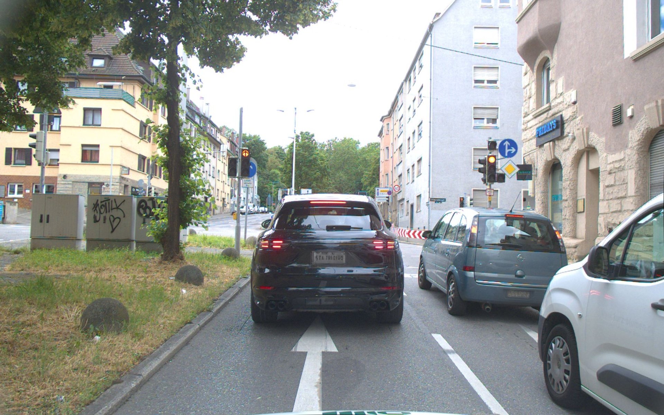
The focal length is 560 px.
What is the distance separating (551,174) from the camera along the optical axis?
18.0 meters

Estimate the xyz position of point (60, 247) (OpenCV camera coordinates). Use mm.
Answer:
(-6874, 1021, 13854)

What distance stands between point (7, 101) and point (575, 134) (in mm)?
13882

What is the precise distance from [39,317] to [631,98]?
41.3 ft

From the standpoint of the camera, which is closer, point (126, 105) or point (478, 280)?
point (478, 280)

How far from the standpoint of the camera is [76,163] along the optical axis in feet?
157

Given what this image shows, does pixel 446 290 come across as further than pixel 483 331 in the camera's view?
Yes

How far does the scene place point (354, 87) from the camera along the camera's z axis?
2996 centimetres

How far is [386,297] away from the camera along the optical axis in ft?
21.9

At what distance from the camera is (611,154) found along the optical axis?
45.1ft

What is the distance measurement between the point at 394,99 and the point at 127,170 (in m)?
27.4

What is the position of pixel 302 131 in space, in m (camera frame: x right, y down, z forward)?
(-4.03, -8.01, 65.00)

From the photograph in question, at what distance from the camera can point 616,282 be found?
398cm

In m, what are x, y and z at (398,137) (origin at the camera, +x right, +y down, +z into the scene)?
(6.48, -6.80, 59.57)

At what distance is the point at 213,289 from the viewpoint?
881 cm

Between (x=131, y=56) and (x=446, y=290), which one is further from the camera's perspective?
(x=131, y=56)

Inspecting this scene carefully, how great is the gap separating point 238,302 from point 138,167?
46.9 meters

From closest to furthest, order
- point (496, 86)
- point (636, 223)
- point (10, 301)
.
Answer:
point (636, 223) → point (10, 301) → point (496, 86)

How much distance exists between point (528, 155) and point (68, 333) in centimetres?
1698

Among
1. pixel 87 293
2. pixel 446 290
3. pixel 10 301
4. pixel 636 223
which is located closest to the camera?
pixel 636 223

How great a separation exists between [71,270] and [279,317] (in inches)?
199

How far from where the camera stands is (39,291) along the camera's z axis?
716 centimetres

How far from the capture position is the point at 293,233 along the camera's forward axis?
674 centimetres
